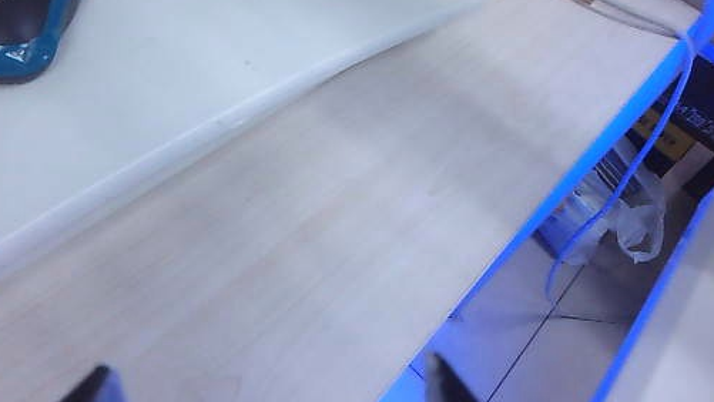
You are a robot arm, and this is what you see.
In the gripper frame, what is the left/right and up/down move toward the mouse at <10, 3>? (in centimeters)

14.6 centimeters to the left; 2.2 centimeters down

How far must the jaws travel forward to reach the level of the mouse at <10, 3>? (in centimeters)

About 23.0 centimeters

